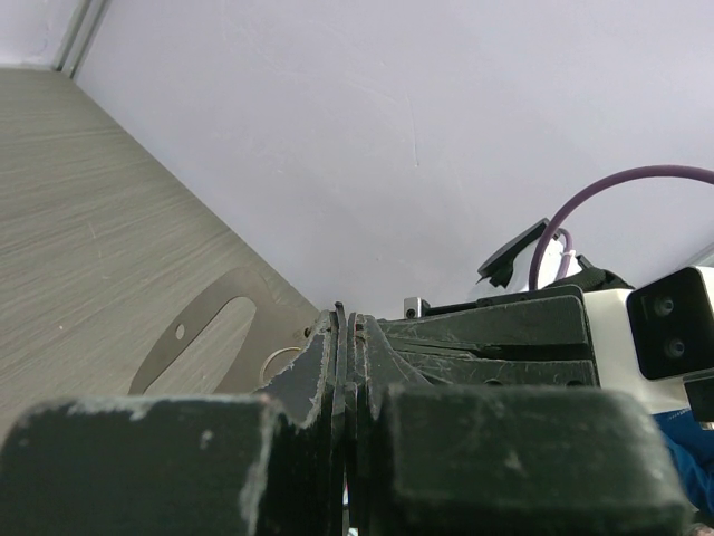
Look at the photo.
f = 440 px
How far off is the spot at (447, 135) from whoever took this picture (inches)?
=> 27.5
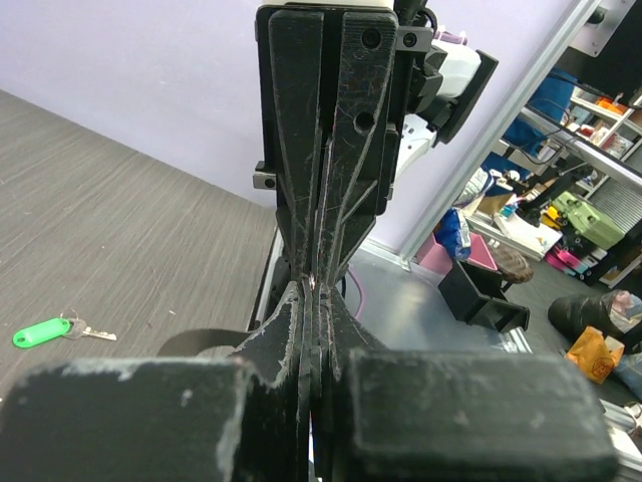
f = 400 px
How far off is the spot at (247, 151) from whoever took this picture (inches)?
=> 31.0
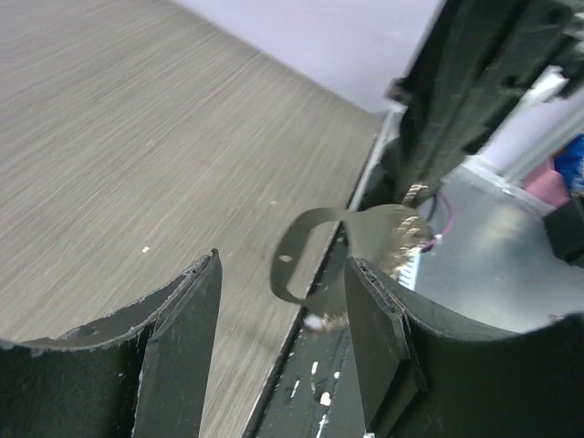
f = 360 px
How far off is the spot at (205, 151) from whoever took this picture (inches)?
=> 20.8
